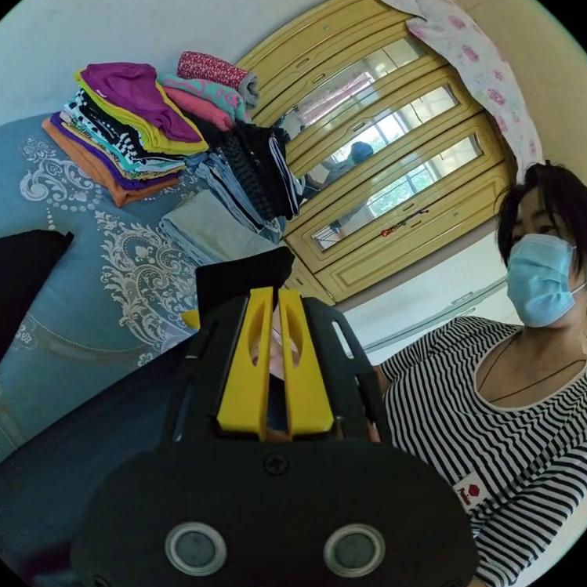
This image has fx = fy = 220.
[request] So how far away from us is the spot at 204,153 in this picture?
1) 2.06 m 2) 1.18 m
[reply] 2
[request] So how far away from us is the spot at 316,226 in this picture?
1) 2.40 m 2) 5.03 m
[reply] 1
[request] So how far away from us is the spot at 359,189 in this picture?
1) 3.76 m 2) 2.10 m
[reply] 2
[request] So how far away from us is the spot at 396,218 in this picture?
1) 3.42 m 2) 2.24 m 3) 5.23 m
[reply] 2
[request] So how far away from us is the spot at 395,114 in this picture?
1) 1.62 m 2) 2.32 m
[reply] 1
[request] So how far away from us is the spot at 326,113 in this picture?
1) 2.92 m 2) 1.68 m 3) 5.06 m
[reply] 2
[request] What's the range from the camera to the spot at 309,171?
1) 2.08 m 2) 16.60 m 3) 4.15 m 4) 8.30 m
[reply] 1
